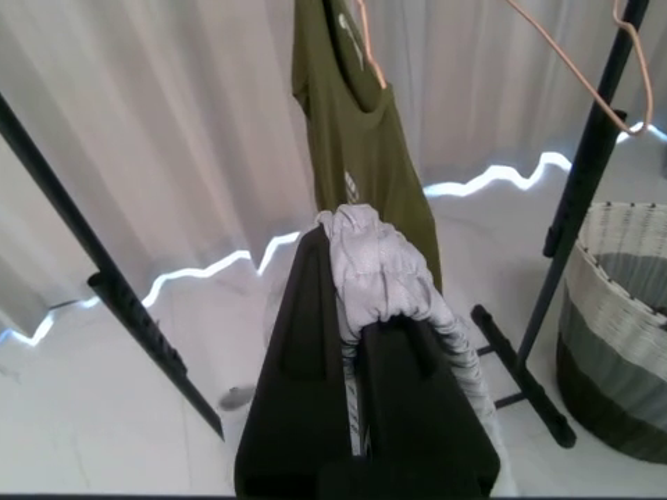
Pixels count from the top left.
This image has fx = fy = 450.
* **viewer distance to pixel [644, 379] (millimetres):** 825
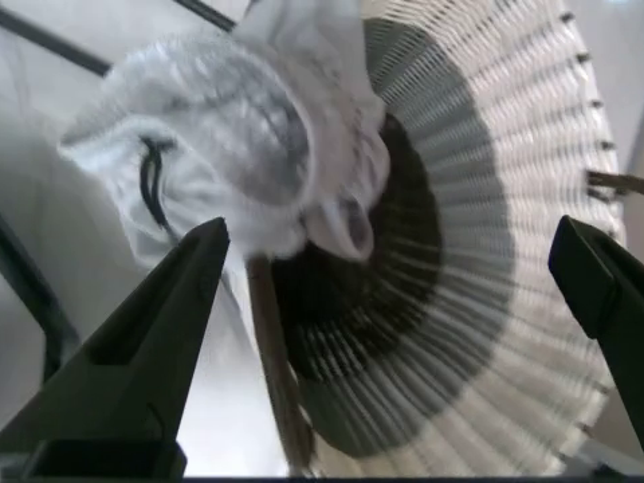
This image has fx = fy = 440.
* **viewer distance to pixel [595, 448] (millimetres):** 834
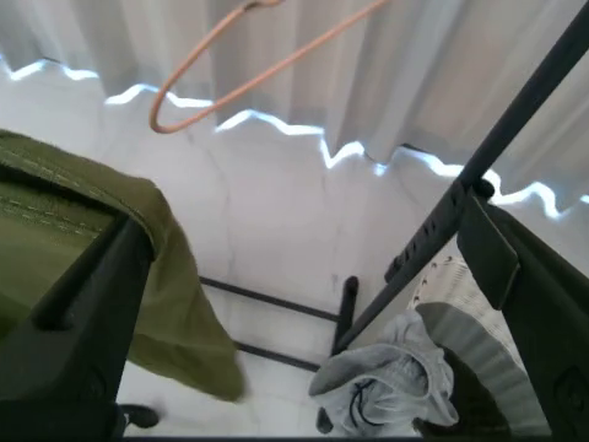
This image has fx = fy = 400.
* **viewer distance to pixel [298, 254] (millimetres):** 1150
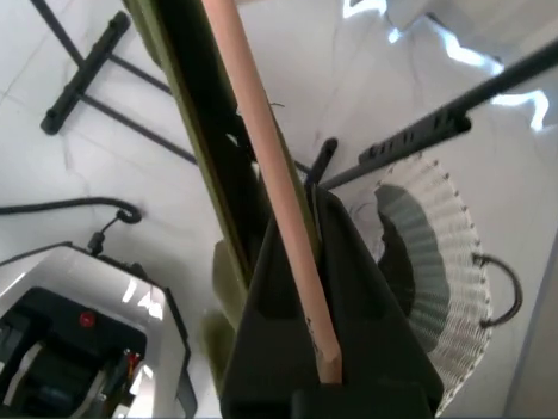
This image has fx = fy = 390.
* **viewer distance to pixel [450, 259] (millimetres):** 859
